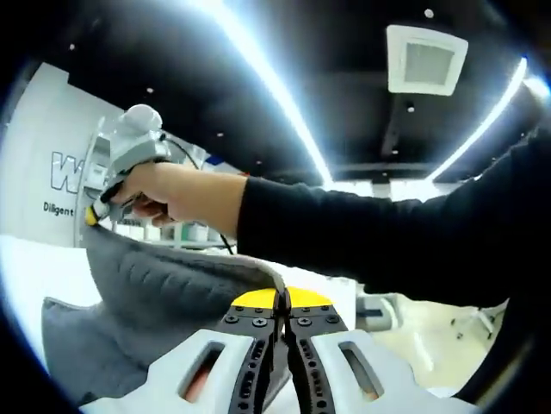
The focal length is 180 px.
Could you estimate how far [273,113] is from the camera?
8.737 feet

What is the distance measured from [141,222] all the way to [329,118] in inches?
138.06

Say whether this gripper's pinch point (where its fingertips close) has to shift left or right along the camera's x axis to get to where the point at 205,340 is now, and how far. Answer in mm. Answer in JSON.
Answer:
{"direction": "left", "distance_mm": 26}

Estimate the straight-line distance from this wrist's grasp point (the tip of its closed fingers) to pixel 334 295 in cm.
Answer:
48.1

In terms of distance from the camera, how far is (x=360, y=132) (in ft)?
9.677

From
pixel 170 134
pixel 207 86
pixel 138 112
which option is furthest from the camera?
pixel 170 134

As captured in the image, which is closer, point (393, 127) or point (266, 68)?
point (266, 68)

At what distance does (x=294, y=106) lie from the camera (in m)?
2.316

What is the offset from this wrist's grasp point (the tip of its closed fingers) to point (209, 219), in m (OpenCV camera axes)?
(-0.069, -0.037, 0.058)

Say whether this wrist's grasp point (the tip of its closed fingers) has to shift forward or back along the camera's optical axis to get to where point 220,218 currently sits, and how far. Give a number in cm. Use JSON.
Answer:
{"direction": "forward", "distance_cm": 5.4}

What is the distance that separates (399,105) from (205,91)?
280.0 cm

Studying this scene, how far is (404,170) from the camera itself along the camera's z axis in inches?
162.74

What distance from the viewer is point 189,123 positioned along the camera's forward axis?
2737 millimetres

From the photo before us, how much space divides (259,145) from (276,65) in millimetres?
2111

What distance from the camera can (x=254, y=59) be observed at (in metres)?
1.411

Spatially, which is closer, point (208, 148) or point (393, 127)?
point (393, 127)

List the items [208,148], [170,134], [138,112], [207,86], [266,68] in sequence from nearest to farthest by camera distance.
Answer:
[138,112] < [266,68] < [207,86] < [170,134] < [208,148]

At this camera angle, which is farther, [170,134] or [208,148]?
[208,148]

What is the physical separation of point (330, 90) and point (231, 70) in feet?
4.365

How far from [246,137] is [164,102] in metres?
1.765

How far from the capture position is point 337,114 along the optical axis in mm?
2559

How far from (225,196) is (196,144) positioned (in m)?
3.959

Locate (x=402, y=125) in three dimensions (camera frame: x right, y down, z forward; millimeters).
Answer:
(2152, -1402, 2378)

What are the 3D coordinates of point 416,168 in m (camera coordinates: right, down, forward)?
(3.743, -1.030, 3.812)

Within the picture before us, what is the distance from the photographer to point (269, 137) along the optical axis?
3428mm

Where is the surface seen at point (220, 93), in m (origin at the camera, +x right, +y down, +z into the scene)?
(-0.804, -1.588, 2.117)

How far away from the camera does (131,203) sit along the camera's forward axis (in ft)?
0.637
